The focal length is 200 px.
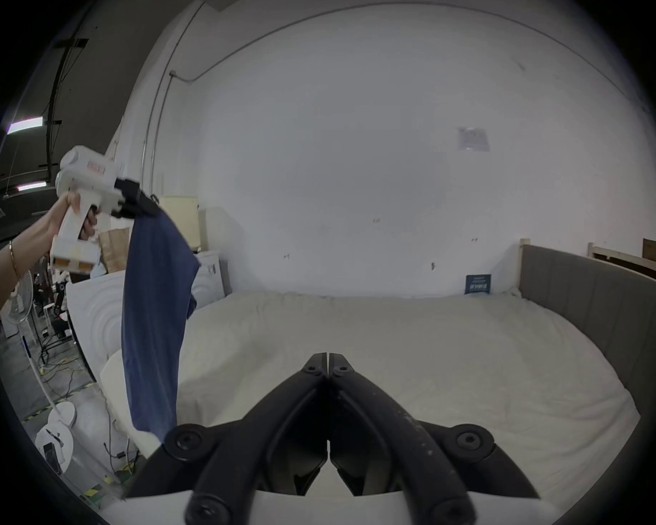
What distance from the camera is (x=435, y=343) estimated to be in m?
0.617

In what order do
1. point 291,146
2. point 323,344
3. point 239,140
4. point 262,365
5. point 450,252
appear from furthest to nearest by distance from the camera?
point 239,140, point 291,146, point 450,252, point 323,344, point 262,365

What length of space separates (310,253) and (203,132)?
5.815 ft

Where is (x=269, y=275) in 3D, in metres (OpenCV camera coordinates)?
(-0.448, 0.098, 1.524)

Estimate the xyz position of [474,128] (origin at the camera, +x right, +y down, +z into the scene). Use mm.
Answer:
(914, -855, 875)

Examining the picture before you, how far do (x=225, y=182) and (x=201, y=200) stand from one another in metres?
0.379

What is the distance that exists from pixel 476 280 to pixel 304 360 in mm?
1102

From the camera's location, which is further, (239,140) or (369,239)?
(239,140)

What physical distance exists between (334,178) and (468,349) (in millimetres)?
1174

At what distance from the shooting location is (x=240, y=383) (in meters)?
0.495

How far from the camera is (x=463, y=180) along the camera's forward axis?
3.211ft

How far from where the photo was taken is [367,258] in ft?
4.120

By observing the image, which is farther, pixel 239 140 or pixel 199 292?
pixel 239 140

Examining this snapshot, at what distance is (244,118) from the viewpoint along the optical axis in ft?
4.564

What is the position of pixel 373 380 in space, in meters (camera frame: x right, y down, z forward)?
(0.125, 0.326, 0.494)

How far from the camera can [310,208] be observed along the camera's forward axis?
4.362 feet

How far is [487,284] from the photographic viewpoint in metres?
1.012

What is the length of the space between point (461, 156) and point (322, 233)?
1.028 metres

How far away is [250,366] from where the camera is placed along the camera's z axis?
0.576 metres

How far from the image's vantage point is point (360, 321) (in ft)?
2.847

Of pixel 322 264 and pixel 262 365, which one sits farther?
pixel 322 264

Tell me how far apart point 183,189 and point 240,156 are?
2.943ft

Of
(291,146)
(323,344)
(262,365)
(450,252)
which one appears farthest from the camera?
(291,146)
